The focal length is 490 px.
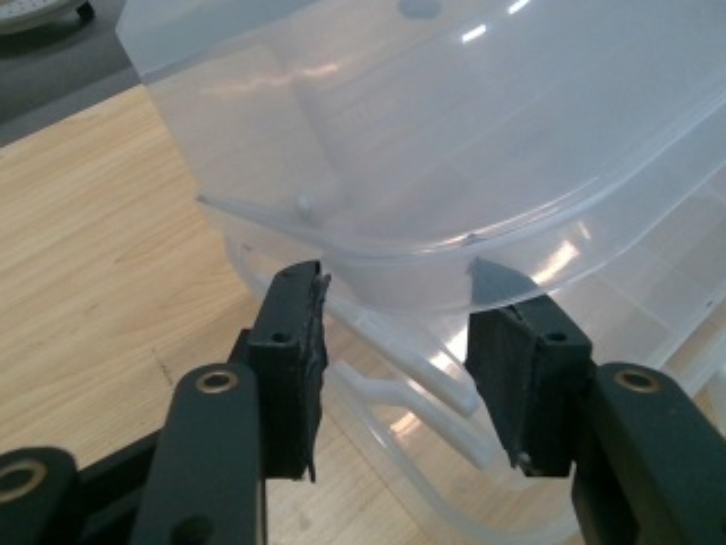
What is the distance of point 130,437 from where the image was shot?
271 millimetres

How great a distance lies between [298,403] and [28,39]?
6.397 feet

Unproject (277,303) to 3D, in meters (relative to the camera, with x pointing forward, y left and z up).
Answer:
(0.089, 0.015, -0.006)

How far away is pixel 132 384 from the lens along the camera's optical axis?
0.947ft

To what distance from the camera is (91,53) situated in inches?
58.16

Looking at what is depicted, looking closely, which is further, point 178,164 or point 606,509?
point 178,164

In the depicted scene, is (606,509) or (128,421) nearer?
(606,509)

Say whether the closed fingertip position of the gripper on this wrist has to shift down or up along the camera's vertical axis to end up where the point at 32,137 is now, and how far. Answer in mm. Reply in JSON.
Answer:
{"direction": "up", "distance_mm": 124}

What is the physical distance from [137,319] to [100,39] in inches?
62.30

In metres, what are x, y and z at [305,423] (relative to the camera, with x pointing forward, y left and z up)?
(0.078, 0.009, -0.024)

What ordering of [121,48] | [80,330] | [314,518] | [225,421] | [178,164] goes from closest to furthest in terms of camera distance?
1. [225,421]
2. [314,518]
3. [80,330]
4. [178,164]
5. [121,48]

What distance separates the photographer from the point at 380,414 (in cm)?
27.5

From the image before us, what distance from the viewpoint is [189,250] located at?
1.129 ft

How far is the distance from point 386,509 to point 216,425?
0.712ft

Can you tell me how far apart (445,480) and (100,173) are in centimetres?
34.4

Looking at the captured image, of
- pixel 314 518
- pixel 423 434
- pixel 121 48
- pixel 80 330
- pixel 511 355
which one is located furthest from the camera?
pixel 121 48

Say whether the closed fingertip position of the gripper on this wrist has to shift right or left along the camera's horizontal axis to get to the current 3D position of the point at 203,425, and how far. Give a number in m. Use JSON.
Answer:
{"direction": "left", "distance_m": 0.027}

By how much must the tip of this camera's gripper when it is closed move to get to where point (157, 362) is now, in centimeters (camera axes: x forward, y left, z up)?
(18.4, 13.3, -4.9)

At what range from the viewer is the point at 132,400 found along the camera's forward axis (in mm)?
283

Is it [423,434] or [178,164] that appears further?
[178,164]

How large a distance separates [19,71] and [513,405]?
6.028 ft

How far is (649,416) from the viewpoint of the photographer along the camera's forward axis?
0.063 m

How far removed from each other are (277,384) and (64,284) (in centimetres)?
31.9

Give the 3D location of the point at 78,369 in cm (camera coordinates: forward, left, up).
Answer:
(29.4, 17.5, -5.9)

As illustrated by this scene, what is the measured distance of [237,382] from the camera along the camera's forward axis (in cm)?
7.0

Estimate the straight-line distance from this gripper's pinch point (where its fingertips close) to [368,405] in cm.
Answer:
17.6

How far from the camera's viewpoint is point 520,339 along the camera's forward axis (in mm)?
81
